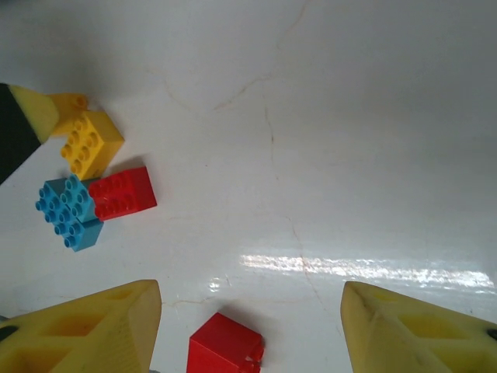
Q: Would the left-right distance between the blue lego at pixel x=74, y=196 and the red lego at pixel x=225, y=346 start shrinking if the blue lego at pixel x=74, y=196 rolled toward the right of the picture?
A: Yes.
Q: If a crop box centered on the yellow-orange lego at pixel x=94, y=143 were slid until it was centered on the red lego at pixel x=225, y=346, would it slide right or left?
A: Right.
